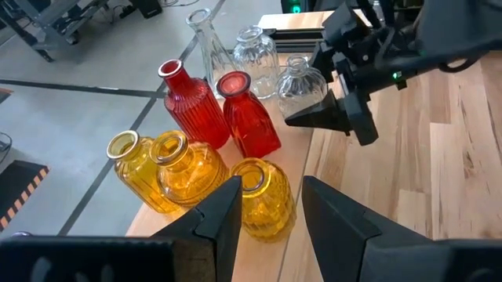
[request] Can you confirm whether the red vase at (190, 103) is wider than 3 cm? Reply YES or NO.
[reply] YES
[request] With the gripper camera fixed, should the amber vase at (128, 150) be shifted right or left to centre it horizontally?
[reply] Right
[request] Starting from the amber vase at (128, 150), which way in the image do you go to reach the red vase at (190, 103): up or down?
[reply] Up
